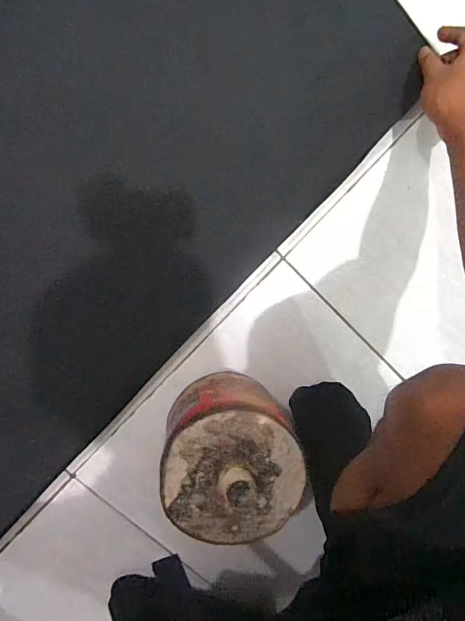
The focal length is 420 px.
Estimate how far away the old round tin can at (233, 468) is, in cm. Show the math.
Endpoints: (233, 371), (233, 545)
Real size ≈ 20.0 cm
Size in the image = 545 - 371 = 174 px
Depth = focal length × real size / size in the image = 420 × 20.0 / 174 = 48.3 cm
